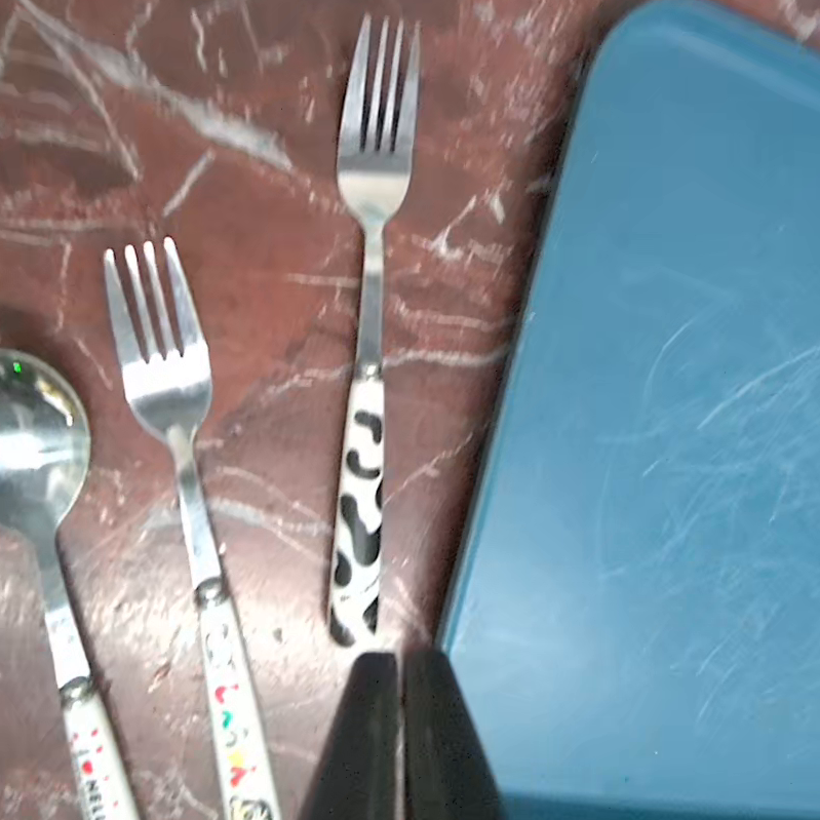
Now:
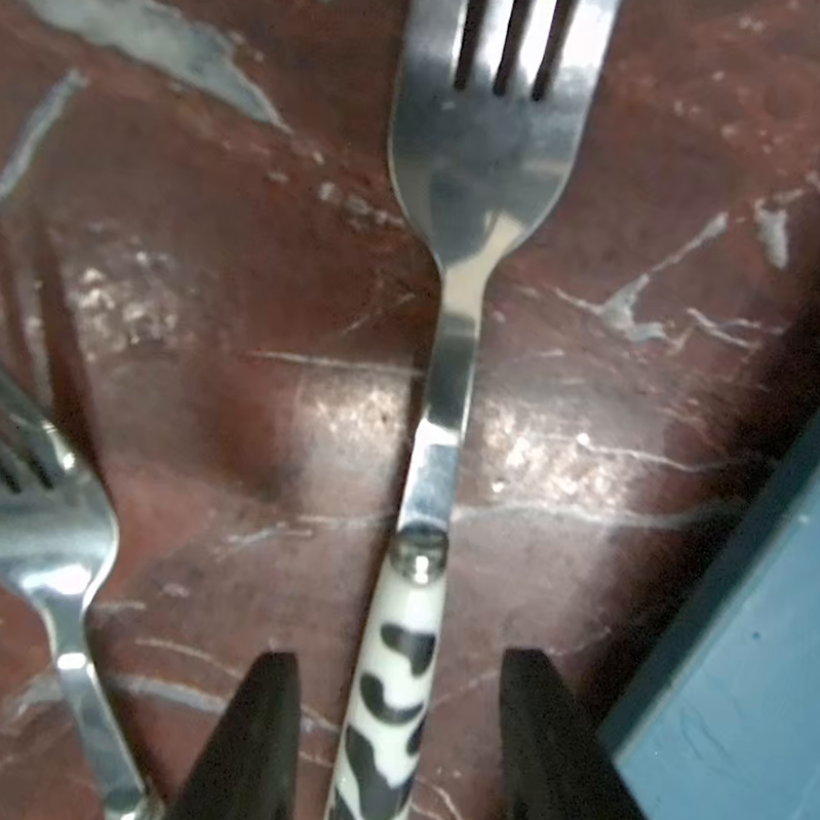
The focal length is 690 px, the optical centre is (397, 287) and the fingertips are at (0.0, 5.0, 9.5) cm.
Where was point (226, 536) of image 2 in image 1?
[267, 389]
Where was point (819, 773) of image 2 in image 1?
[600, 512]
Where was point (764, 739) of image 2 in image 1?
[565, 493]
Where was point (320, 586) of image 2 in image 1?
[316, 419]
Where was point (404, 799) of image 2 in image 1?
[378, 548]
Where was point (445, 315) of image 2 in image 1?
[368, 251]
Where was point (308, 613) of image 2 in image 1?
[310, 438]
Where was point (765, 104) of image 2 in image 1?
[477, 153]
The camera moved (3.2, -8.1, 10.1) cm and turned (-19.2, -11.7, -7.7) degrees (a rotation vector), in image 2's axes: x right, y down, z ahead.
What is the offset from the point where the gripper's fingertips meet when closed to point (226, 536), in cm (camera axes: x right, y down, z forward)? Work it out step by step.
Same point in image 1: (267, 389)
Lens distortion: small
Corrected for the turn = (267, 389) rotated by (19.2, 11.7, 7.7) degrees = (413, 147)
Parallax in y = 147 − 536 = -389 px
Pixels from centre = 147 − 287 = -140 px
Depth = (focal length × move down − pixels from centre × move ahead) / parallax = (690 × (-8.1) − (-140) × 10.1) / (-389) = (-5589 − (-1414)) / (-389) = -4175 / (-389) = 10.7 cm
Right of the camera ≈ -2.7 cm
Down from the camera ≈ 3.6 cm
From the fingertips = (right, down, depth) − fingertips = (-2.7, 3.6, 10.7) − (0.0, 5.0, 9.5) = (-2.7, -1.4, 1.2) cm
Between the fingers? no
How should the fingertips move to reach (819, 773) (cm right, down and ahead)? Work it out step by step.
Same point in image 1: (600, 512)
Lens distortion: small
Corrected for the turn = (600, 512) rotated by (19.2, 11.7, 7.7) degrees = (730, 316)
Parallax in y = 316 − 773 = -457 px
Pixels from centre = 316 − 287 = 29 px
Depth = (focal length × move down − pixels from centre × move ahead) / parallax = (690 × (-8.1) − 29 × 10.1) / (-457) = (-5589 − 292.9) / (-457) = -5881.9 / (-457) = 12.9 cm
Right of the camera ≈ 7.9 cm
Down from the camera ≈ 8.5 cm
From the fingertips = (right, down, depth) − fingertips = (7.9, 8.5, 12.9) − (0.0, 5.0, 9.5) = (7.9, 3.5, 3.4) cm
Between the fingers? no
